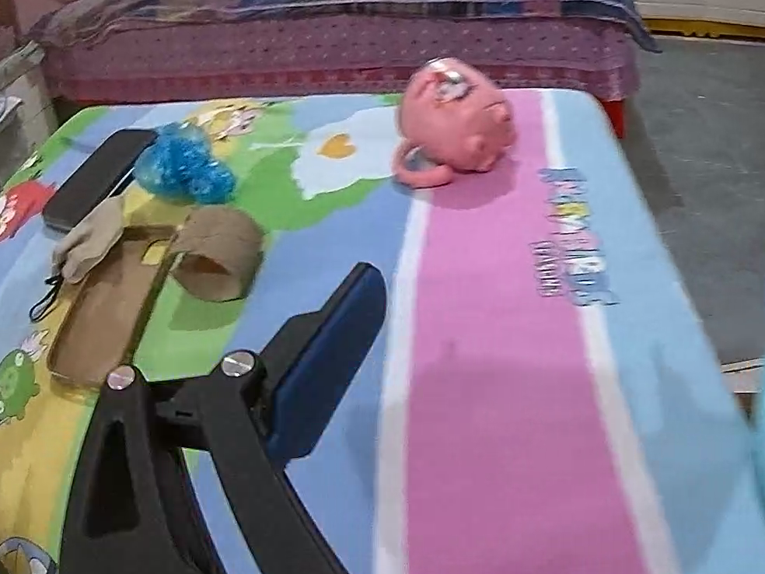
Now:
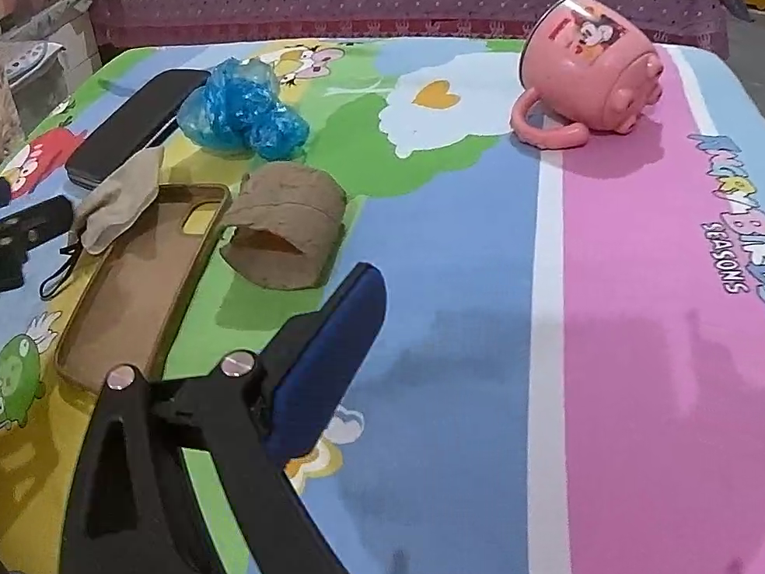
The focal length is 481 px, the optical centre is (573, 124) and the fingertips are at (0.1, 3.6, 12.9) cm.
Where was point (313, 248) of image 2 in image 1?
[239, 270]
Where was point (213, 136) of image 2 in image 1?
[162, 186]
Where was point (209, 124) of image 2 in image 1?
[159, 177]
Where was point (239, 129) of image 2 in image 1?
[182, 180]
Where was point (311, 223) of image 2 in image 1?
[236, 250]
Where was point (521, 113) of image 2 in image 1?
[399, 159]
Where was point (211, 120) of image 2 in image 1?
[160, 174]
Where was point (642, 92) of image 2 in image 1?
[496, 136]
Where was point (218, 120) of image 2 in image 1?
[166, 173]
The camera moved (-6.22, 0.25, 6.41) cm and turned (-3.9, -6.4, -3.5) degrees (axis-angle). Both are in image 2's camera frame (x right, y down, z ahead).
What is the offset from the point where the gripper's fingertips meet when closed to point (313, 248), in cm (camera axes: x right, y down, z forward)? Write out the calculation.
Same point in image 1: (239, 270)
Lens distortion: too large to triangulate
Depth by eye ≈ 18.5 cm
Right of the camera ≈ -11.5 cm
Down from the camera ≈ 5.5 cm
From the fingertips = (right, down, depth) - fingertips = (-11.5, 5.5, 18.5) - (0.1, 3.6, 12.9) = (-11.6, 1.9, 5.6) cm
Is that point where the fingertips would close? no
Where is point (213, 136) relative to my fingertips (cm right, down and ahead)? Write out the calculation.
Same point in image 1: (162, 186)
Lens distortion: too large to triangulate
Depth by eye ≈ 24.4 cm
Right of the camera ≈ -23.1 cm
Down from the camera ≈ 0.7 cm
From the fingertips = (right, down, depth) - fingertips = (-23.1, 0.7, 24.4) - (0.1, 3.6, 12.9) = (-23.2, -2.9, 11.5) cm
Is that point where the fingertips would close? no
